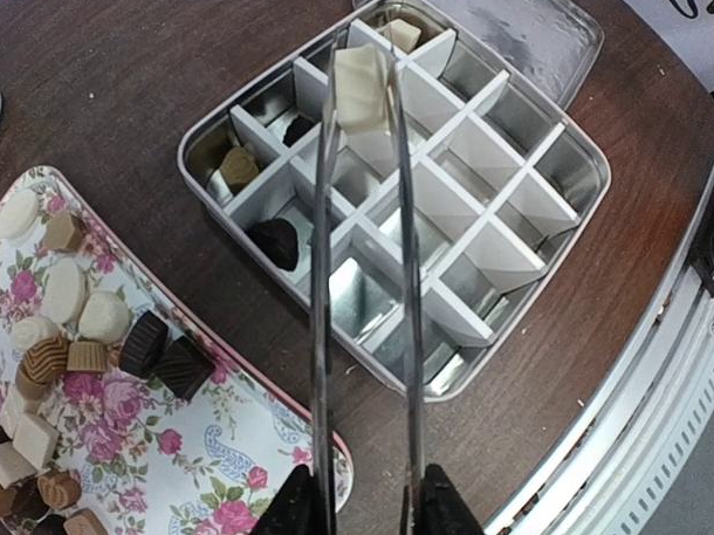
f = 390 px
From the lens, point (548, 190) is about 0.195m away.
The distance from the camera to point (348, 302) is 0.220m.
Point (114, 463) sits 0.185m from the camera.
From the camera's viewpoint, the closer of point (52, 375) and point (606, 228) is point (52, 375).
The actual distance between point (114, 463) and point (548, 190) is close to 0.296m.
